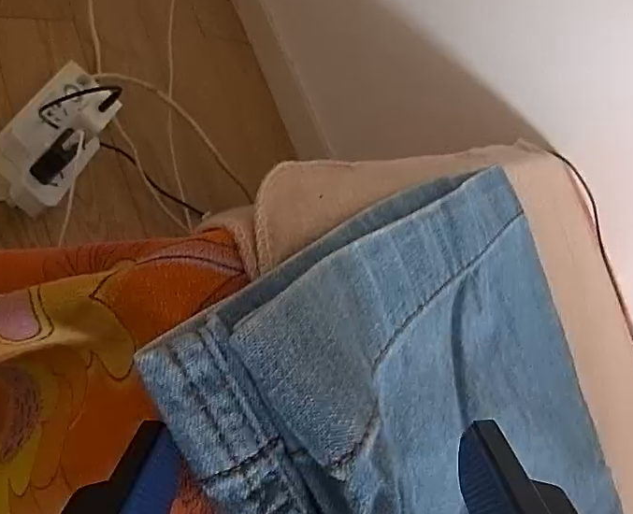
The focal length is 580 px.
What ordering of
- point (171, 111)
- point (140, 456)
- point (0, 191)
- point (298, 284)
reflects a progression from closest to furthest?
1. point (140, 456)
2. point (298, 284)
3. point (0, 191)
4. point (171, 111)

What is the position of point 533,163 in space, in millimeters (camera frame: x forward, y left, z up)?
(459, -184, 81)

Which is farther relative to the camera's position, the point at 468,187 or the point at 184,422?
the point at 468,187

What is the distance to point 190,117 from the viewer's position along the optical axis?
2.242ft

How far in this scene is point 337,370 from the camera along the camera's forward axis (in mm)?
124

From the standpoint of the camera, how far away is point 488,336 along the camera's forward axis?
21.9 centimetres

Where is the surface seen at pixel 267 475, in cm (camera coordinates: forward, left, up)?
(10.8, 1.0, -4.3)

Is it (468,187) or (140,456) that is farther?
(468,187)

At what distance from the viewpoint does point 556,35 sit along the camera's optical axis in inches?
24.82

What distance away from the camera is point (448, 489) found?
15.4 centimetres

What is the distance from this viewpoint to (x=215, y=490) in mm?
105

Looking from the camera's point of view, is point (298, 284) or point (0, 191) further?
point (0, 191)

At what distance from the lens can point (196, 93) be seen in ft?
2.330

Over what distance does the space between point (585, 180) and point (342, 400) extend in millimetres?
638

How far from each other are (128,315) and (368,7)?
2.403ft

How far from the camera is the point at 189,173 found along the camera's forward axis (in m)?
0.651

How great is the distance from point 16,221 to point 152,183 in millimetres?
180

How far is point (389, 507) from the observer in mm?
116

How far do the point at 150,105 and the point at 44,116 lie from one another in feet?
0.643

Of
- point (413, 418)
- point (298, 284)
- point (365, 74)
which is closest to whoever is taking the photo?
point (298, 284)

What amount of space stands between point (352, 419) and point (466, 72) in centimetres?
67.2

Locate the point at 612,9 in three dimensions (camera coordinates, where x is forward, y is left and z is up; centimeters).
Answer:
(58.6, -36.0, 30.5)

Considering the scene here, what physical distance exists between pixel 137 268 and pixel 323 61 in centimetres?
73.6
